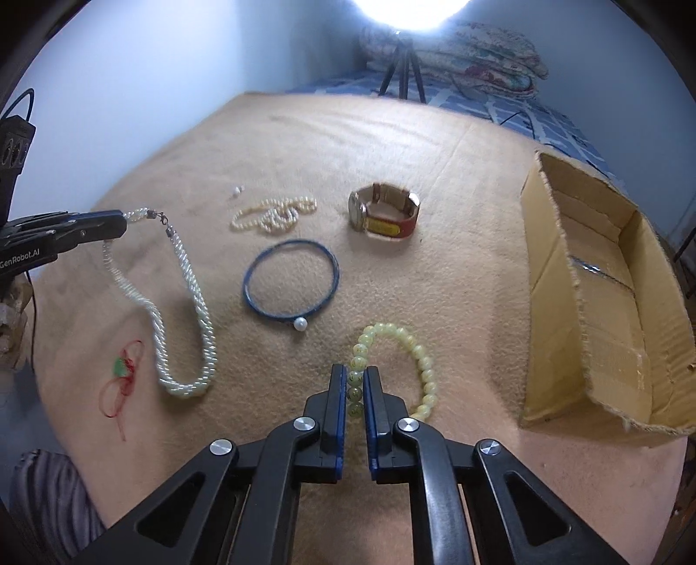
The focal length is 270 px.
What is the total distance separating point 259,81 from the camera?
527 mm

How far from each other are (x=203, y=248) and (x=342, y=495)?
22.1 cm

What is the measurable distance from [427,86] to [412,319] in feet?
2.832

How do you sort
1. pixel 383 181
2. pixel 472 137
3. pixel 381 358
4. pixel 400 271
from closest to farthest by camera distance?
pixel 381 358, pixel 400 271, pixel 383 181, pixel 472 137

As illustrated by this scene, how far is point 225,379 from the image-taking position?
151mm

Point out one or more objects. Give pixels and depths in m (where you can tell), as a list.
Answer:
- green charm (122, 374)
- small pearl stud (236, 191): 0.258 m
- open cardboard box (609, 304)
- thin pearl strand (274, 215)
- pale green bead bracelet (418, 352)
- necklace (192, 287)

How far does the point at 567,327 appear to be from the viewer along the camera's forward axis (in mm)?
101

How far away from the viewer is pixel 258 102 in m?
0.474

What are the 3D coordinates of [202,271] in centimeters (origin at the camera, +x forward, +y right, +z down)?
(19.9, -12.2, -2.6)

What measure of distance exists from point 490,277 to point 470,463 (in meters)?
0.157

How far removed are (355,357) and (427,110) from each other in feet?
1.619

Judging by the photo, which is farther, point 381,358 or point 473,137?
point 473,137

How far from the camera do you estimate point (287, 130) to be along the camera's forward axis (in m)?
0.354

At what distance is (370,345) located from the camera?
0.520 feet

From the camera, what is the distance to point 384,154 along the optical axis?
29.1 centimetres

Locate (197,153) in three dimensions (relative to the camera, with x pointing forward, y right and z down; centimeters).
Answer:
(34.2, -25.2, -24.8)

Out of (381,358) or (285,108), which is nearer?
(381,358)

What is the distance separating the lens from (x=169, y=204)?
0.860ft
